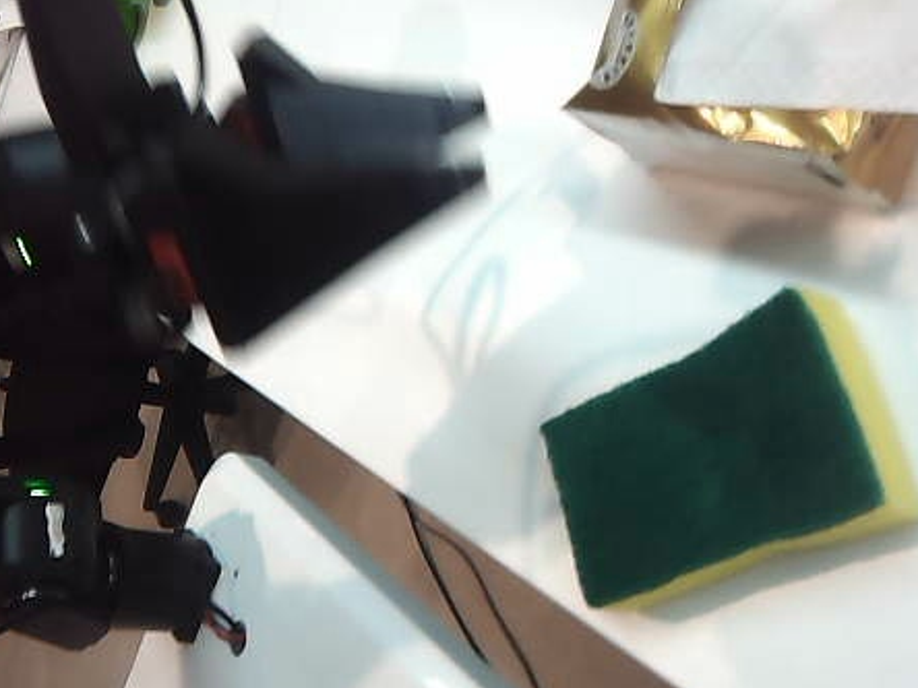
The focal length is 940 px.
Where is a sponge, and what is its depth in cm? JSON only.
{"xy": [751, 451], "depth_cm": 27.9}
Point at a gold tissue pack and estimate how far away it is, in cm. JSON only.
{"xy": [852, 153], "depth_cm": 25.2}
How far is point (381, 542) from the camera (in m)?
1.70
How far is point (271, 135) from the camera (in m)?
0.29
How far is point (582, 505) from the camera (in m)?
0.32
